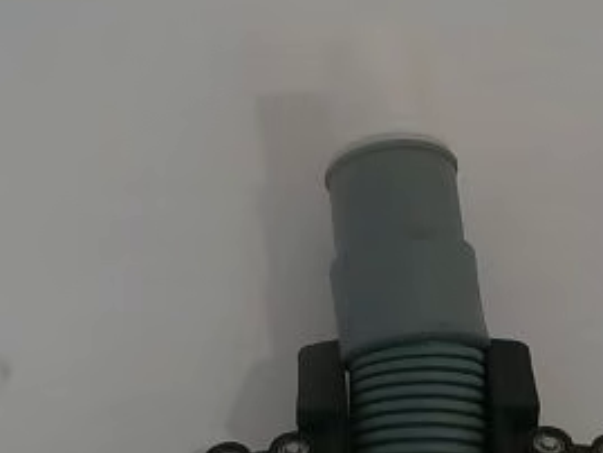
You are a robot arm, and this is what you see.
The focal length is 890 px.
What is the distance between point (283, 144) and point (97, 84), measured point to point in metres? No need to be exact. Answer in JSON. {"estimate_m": 0.05}
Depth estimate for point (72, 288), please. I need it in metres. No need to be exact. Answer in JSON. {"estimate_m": 0.20}
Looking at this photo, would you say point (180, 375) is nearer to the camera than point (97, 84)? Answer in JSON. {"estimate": true}
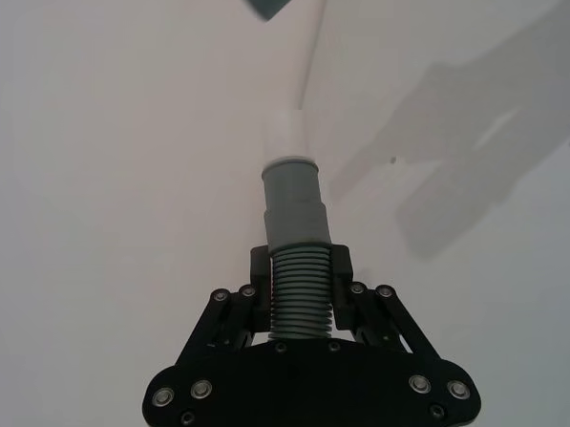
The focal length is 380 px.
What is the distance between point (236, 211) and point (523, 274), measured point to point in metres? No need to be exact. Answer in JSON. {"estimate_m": 0.24}
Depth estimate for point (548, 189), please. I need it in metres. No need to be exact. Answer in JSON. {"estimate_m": 0.20}
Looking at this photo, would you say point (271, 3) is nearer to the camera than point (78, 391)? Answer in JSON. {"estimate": true}
